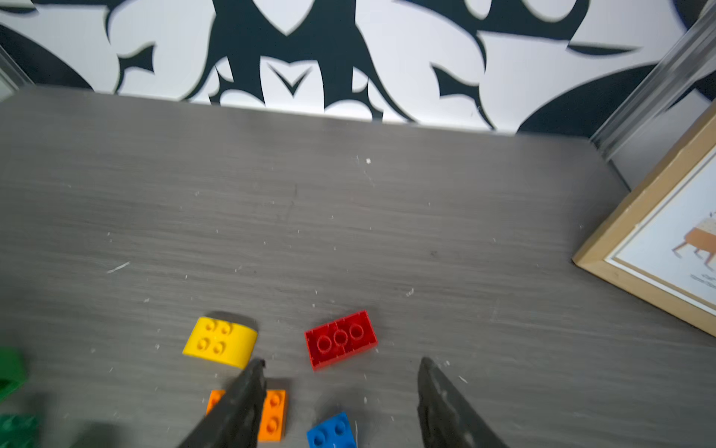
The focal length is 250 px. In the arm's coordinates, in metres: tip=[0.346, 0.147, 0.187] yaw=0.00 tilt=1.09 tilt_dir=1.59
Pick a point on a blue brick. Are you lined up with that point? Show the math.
Blue brick: at (332, 430)
Where the gripper would land if lowered vertically: (350, 399)
Error right in the picture: about -0.013 m
Error up in the picture: about -0.020 m
Picture right, in the arm's axes = (cos(yaw), sin(yaw)) = (cos(0.00), sin(0.00)) = (1.000, 0.000)
Picture up, in the arm's axes = (-sin(yaw), cos(yaw)) = (0.000, 1.000)
Move = error right * picture right + error up * picture up = -0.013 * (1.000, 0.000) + (-0.020) * (0.000, 1.000) = (-0.013, -0.020) m
Goal = tip + move = (0.346, 0.147) + (-0.013, -0.020) = (0.333, 0.127) m
Distance to move = sqrt((-0.013)^2 + (-0.020)^2) = 0.024 m
Lined up (within 0.02 m)? 0.024 >= 0.02, so no
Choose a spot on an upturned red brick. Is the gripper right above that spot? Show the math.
Upturned red brick: at (341, 339)
Where the gripper would land if lowered vertically: (350, 399)
Error right in the picture: about -0.008 m
Error up in the picture: about 0.042 m
Picture right, in the arm's axes = (cos(yaw), sin(yaw)) = (cos(0.00), sin(0.00)) = (1.000, 0.000)
Picture up, in the arm's axes = (-sin(yaw), cos(yaw)) = (0.000, 1.000)
Move = error right * picture right + error up * picture up = -0.008 * (1.000, 0.000) + 0.042 * (0.000, 1.000) = (-0.008, 0.042) m
Goal = tip + move = (0.346, 0.147) + (-0.008, 0.042) = (0.338, 0.189) m
Distance to move = sqrt((-0.008)^2 + 0.042^2) = 0.043 m
Lined up (within 0.02 m)? 0.043 >= 0.02, so no
